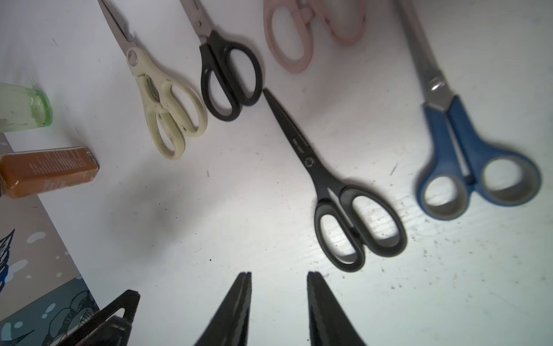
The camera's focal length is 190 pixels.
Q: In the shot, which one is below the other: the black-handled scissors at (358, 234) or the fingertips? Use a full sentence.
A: In the shot, the fingertips are below the black-handled scissors at (358, 234).
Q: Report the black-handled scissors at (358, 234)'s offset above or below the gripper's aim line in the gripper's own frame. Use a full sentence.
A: In the tool frame, the vertical correction needed to align with the black-handled scissors at (358, 234) is 3.6 centimeters down.
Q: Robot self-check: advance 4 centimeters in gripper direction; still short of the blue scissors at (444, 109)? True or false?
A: True
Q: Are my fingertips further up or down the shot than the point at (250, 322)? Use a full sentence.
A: In the shot, the fingertips appear further up.
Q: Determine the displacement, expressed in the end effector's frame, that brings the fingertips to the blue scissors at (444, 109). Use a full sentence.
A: Measured from the fingertips in the gripper's own frame, the blue scissors at (444, 109) lie 11.6 centimeters right, 6.4 centimeters up and 7.6 centimeters forward.
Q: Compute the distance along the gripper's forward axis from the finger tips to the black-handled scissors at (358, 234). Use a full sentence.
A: The gripper's remaining advance to be level with the black-handled scissors at (358, 234) is 6.9 centimeters.
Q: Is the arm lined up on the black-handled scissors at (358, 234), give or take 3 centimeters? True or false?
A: False
